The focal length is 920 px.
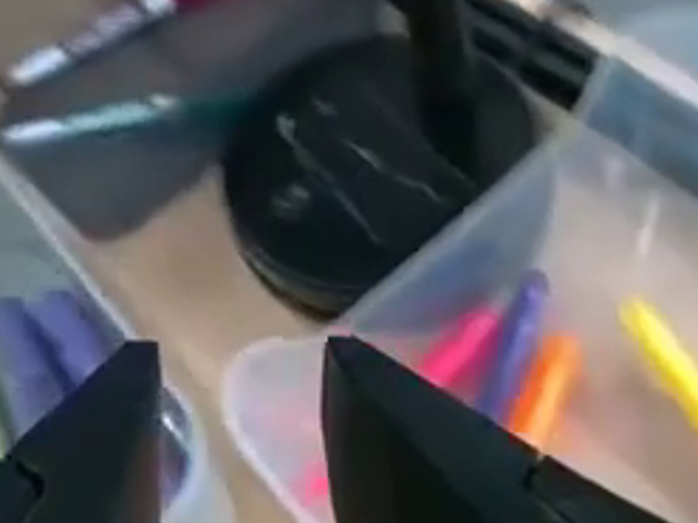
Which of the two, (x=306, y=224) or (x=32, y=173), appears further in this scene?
(x=32, y=173)

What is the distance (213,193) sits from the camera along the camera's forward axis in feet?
1.31

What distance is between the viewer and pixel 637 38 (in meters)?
0.31

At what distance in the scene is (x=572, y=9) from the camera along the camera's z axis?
1.313ft

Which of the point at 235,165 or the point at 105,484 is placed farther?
the point at 235,165

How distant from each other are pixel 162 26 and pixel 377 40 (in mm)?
126

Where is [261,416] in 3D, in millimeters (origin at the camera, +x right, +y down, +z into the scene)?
(-27, 46, 272)

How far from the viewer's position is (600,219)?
0.36 meters

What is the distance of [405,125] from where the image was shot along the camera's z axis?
0.36 metres

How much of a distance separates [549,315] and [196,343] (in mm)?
132

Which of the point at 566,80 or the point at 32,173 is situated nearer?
the point at 566,80

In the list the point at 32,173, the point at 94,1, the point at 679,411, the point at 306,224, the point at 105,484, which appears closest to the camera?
the point at 105,484

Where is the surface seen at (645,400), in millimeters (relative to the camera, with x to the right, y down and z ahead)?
(95, 45, 328)

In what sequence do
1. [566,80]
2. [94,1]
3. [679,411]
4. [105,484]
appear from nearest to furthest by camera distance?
[105,484] < [679,411] < [566,80] < [94,1]

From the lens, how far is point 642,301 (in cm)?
34.5

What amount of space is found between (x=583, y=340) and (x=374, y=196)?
0.09 m

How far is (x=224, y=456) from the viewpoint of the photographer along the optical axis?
1.112 ft

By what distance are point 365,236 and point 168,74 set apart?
154 millimetres

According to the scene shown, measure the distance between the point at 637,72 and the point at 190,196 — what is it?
18.4cm

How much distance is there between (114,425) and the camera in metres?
0.08

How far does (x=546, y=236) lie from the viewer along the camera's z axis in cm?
35.8

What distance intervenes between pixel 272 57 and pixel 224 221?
72mm

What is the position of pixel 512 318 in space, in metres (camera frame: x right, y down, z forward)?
(0.054, 0.019, 0.333)
